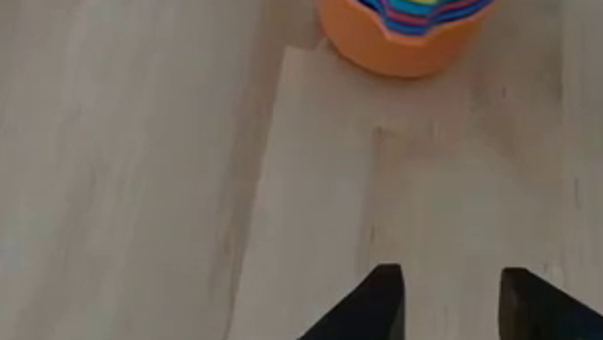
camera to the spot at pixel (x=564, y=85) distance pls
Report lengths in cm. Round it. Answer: 31
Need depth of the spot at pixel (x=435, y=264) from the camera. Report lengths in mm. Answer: 271
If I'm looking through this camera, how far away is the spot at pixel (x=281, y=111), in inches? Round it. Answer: 12
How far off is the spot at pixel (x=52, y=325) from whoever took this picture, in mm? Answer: 257
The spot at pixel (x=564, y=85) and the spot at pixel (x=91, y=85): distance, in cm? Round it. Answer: 22
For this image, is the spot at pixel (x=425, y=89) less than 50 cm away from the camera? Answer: yes
